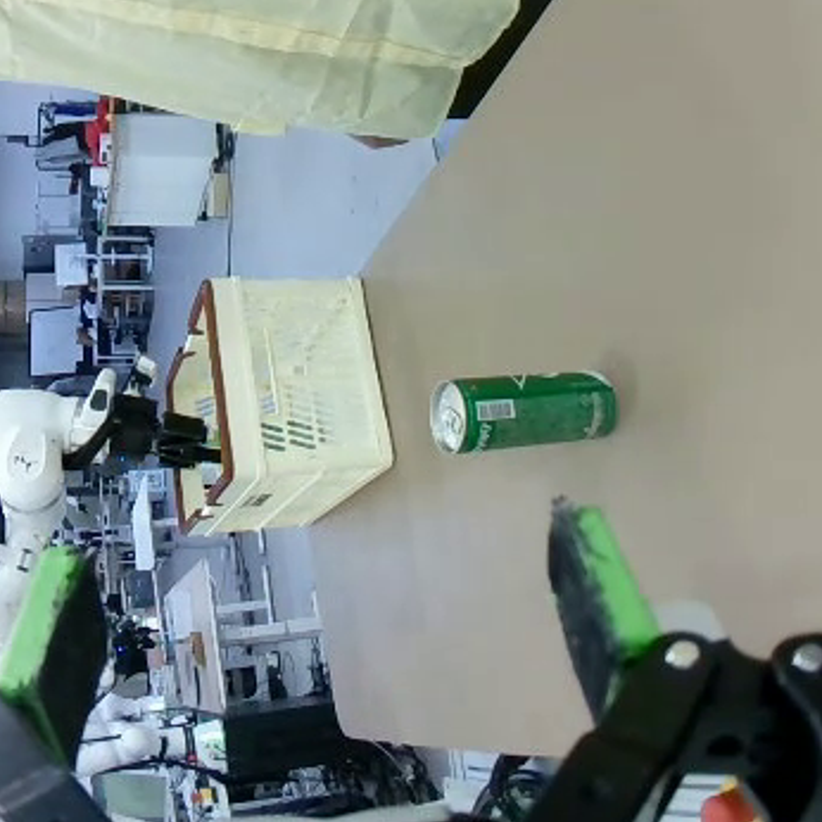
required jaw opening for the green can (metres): 0.048
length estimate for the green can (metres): 0.137
